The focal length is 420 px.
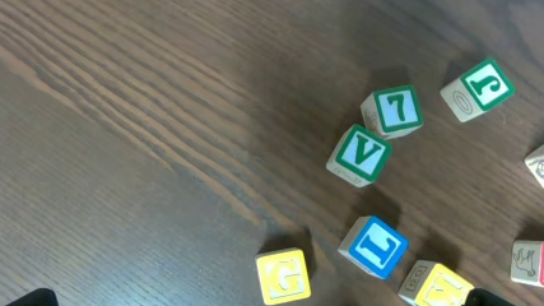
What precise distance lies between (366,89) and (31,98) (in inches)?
9.82

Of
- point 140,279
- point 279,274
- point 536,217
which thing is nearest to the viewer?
point 279,274

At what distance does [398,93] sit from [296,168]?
87mm

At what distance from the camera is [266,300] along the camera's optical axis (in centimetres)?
25.7

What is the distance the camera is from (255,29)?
0.321 m

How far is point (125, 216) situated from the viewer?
0.288 meters

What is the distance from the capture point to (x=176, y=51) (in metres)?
0.313

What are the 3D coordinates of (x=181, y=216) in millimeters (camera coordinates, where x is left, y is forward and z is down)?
(65, 291, 45)

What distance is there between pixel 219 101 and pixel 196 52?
0.137 feet

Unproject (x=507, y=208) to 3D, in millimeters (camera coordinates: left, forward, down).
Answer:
(-174, 310, 41)

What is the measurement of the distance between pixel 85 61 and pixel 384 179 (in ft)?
0.781

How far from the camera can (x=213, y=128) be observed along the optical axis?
0.998 ft

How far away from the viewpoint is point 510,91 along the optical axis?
0.964 feet

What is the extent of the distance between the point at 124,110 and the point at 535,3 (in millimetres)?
336

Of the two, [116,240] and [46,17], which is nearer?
[116,240]

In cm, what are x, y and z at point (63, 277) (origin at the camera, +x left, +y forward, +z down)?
(14.5, 27.7, 8.6)

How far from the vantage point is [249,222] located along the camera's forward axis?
294mm

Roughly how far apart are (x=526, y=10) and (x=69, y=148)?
0.371 meters

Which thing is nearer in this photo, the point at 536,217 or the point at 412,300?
the point at 412,300

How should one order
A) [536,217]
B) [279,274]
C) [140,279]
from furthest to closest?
[536,217]
[140,279]
[279,274]

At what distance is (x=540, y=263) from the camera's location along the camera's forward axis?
274 mm

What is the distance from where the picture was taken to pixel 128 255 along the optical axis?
0.929 feet

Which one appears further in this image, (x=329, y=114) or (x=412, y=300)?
(x=329, y=114)
